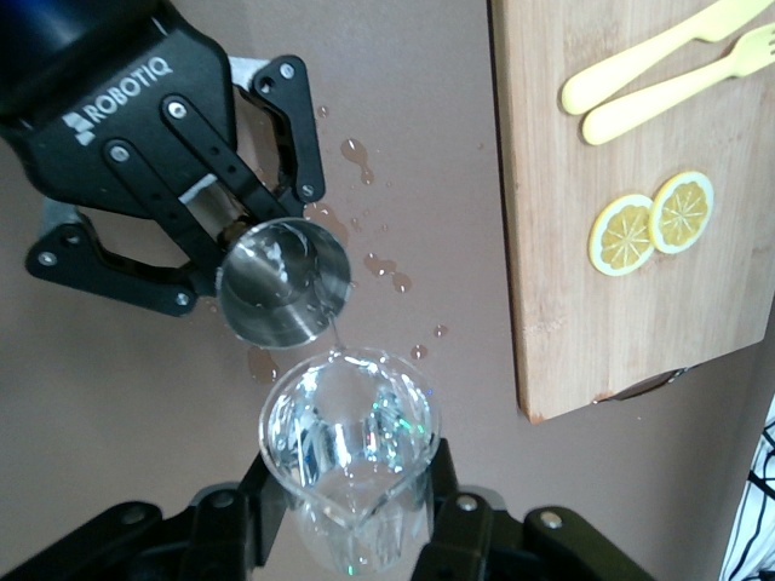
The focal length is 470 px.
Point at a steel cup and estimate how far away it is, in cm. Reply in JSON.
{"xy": [285, 282], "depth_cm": 15.7}
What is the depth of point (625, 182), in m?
0.307
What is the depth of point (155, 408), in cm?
30.5
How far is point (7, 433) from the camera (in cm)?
28.6
